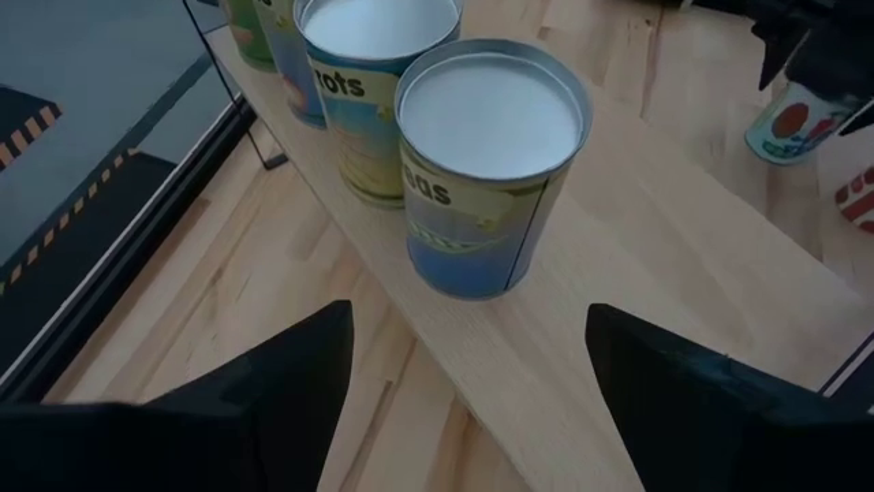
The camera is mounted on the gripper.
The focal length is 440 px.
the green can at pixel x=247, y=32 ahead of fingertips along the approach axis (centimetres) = 20.5
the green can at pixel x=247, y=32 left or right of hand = left
